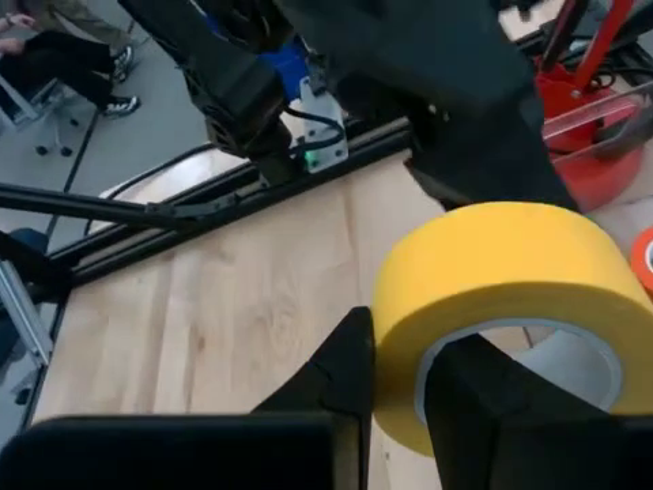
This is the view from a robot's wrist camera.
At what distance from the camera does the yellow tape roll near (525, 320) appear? From the lens, the yellow tape roll near (525, 320) is about 0.076 m away.
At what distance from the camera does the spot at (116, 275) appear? From the lens, the spot at (116, 275) is about 0.608 m away.
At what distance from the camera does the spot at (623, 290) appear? From the lens, the spot at (623, 290) is about 0.072 m away.
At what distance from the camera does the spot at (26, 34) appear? From the lens, the spot at (26, 34) is about 2.823 m away.
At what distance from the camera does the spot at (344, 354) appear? From the lens, the spot at (344, 354) is about 0.076 m away.
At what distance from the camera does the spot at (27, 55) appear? From the lens, the spot at (27, 55) is about 2.812 m away.
